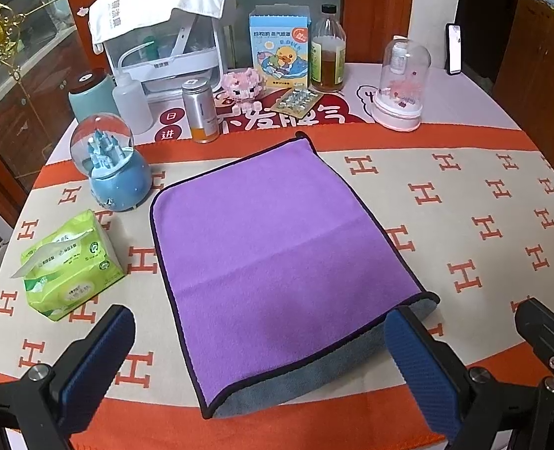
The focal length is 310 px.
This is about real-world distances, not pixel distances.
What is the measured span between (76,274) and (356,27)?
2.683 ft

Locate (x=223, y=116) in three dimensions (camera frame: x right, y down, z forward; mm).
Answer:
(-104, -215, 573)

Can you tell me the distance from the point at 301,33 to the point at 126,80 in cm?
35.5

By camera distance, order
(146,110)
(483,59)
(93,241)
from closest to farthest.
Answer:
(93,241) < (146,110) < (483,59)

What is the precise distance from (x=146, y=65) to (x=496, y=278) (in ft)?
2.391

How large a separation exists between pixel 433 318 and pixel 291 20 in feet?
1.871

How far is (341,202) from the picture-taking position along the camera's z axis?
0.427 m

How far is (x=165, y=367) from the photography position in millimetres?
299

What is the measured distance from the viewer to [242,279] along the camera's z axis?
1.185 ft

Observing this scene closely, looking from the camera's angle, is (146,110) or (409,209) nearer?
(409,209)

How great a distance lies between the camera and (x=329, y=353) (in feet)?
0.976

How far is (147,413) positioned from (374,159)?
0.493 meters

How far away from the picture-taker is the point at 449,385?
6.5cm

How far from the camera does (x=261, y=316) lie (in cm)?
33.3

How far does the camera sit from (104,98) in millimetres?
491

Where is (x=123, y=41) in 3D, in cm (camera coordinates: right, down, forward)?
(-31.7, -38.9, 49.9)

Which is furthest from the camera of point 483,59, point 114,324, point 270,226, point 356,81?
point 483,59

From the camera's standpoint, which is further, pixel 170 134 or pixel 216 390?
pixel 170 134

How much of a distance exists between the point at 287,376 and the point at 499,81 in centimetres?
251.0

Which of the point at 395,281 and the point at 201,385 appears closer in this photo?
the point at 201,385

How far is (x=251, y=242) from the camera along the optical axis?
39.2 cm

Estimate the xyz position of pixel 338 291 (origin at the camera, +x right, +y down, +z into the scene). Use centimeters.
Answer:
(7.3, 7.8, 35.0)

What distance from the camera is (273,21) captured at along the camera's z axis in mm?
510
